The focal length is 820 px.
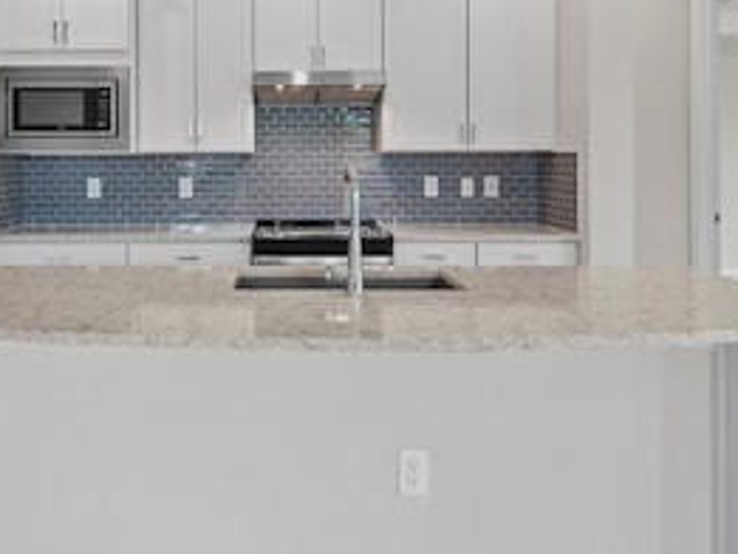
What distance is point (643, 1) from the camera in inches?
200

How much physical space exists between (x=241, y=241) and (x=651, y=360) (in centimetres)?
236

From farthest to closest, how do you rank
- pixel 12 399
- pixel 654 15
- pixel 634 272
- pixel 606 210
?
pixel 654 15, pixel 606 210, pixel 634 272, pixel 12 399

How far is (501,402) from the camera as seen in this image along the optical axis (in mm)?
2167

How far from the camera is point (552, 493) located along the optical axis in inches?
87.0

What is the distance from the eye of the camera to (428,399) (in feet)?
7.04

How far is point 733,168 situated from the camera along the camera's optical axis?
8369 mm

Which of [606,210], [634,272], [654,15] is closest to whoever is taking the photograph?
[634,272]

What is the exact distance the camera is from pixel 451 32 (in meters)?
4.24

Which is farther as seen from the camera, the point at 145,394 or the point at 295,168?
the point at 295,168

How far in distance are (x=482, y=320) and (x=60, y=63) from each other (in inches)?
118

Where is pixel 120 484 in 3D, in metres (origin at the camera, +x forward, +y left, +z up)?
(2.09, 0.64, -0.52)

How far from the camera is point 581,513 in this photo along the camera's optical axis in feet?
7.28

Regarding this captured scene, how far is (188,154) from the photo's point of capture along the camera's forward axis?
14.4 feet

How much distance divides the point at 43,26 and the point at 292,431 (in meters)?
2.84

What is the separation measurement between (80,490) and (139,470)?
16 centimetres

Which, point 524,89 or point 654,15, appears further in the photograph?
point 654,15

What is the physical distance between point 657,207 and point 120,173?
3.15 meters

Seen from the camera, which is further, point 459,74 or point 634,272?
point 459,74

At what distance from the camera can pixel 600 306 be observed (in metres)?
2.04

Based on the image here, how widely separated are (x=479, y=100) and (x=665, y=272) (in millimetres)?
1926

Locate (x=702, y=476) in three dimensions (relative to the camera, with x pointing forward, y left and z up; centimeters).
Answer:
(223, -80, -47)

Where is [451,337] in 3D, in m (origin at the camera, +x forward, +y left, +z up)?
(1.72, -0.15, -0.11)
